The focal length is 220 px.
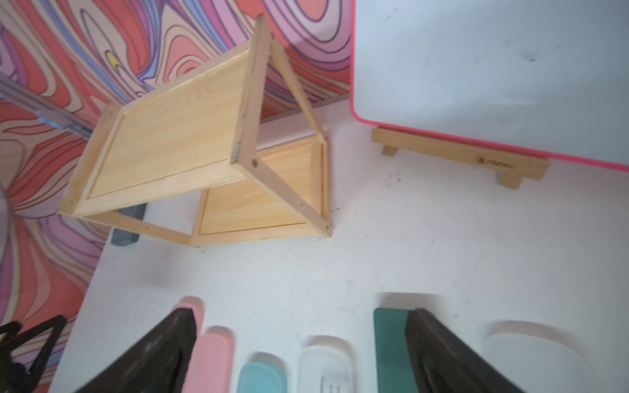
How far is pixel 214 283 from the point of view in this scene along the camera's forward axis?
1.401 ft

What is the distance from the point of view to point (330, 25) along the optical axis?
381 millimetres

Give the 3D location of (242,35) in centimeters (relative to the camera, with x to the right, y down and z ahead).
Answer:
(-11.5, -28.3, 41.4)

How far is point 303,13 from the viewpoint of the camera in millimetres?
371

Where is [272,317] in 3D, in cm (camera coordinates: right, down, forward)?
(-5.0, 18.2, 35.3)

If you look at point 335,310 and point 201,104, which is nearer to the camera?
point 201,104

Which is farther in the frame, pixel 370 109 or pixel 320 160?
pixel 320 160

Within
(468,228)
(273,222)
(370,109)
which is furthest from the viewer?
(273,222)

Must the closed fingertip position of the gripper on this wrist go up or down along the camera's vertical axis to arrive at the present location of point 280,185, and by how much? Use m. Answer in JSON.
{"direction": "up", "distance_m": 0.061}

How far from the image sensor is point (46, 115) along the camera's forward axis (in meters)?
0.589

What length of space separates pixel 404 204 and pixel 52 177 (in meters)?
0.867

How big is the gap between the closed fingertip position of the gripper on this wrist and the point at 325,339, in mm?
256

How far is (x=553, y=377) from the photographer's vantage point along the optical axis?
0.697ft

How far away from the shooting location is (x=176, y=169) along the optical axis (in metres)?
0.236

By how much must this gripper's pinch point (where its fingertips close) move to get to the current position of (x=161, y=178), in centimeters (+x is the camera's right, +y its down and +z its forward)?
(-15.7, -6.9, 14.7)

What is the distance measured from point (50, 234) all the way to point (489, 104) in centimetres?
94.9

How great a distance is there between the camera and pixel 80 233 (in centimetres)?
62.7

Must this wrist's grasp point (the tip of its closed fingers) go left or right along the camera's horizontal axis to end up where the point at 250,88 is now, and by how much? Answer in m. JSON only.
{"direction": "left", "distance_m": 0.049}

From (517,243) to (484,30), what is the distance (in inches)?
8.73

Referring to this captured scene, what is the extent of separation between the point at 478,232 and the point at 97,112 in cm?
94.7

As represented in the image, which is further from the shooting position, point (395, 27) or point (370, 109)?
point (370, 109)

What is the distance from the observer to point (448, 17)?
228 millimetres

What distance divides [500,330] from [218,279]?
0.422 meters

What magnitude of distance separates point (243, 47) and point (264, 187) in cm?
17.3

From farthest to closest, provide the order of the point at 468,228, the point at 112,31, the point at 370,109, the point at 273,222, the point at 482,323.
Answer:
the point at 112,31
the point at 273,222
the point at 370,109
the point at 468,228
the point at 482,323

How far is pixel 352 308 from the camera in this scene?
0.309m

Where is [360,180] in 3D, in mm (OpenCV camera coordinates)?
(97, -25, 375)
